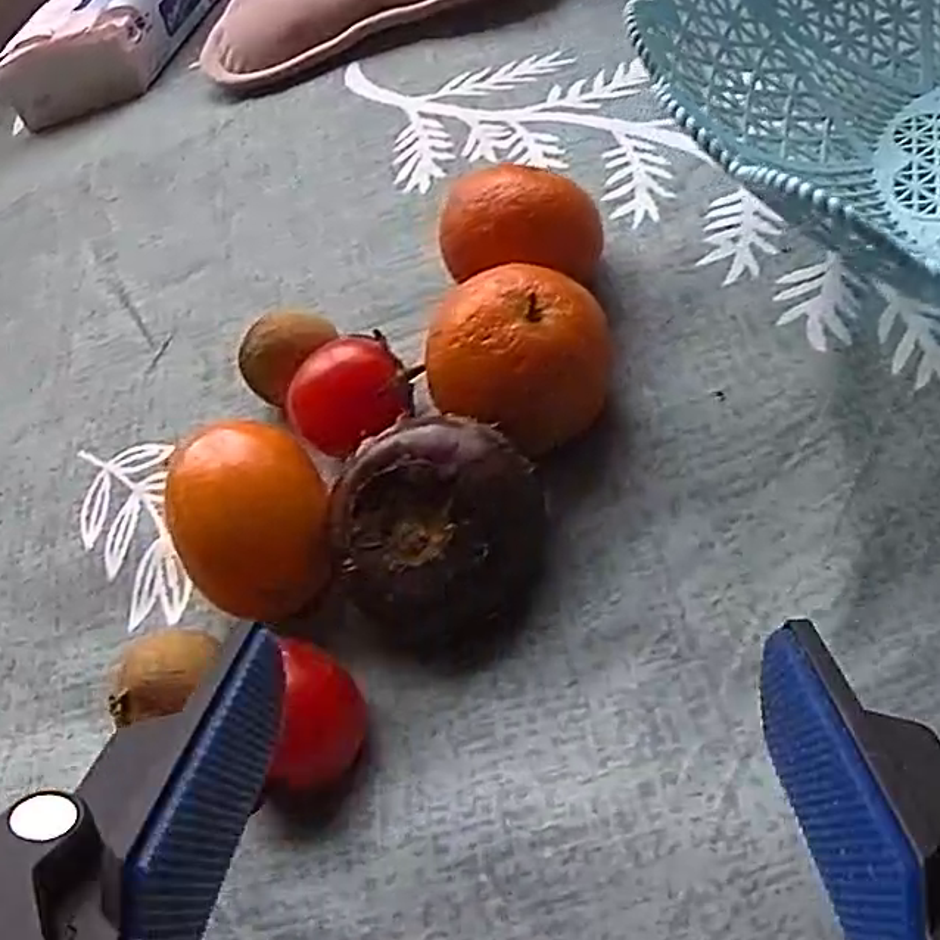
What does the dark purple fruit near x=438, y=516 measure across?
41 millimeters
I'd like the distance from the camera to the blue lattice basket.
241 millimeters
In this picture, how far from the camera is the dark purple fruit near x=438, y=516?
165 millimeters
